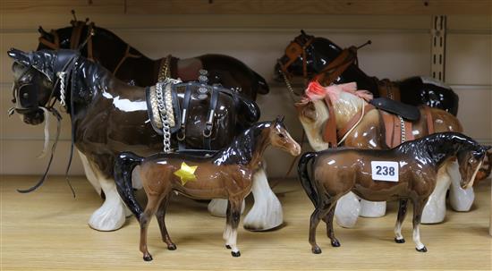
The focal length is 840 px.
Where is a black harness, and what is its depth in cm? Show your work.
Location: (186, 107)
Edge pixels: (150, 120), (238, 96)
Apparent size = sqrt((238 - 150)^2 + (120 - 96)^2) = 91 px
Actual size ≈ 12.2 cm
Depth = focal length * actual size / apparent size = 840 * 12.2 / 91 = 112.6 cm
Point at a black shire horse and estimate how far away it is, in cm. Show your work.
Location: (348, 70)
Edge pixels: (285, 54), (457, 102)
Apparent size = sqrt((457 - 285)^2 + (102 - 54)^2) = 179 px
Actual size ≈ 28.4 cm
Depth = focal length * actual size / apparent size = 840 * 28.4 / 179 = 133.3 cm
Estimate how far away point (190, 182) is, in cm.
103.1
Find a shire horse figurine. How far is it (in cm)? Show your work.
Location: (123, 124)
Edge pixels: (13, 73), (279, 202)
Apparent size = sqrt((279 - 13)^2 + (202 - 73)^2) = 296 px
Actual size ≈ 40.1 cm
Depth = focal length * actual size / apparent size = 840 * 40.1 / 296 = 113.8 cm
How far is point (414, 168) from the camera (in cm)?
104.3
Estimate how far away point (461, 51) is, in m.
1.433
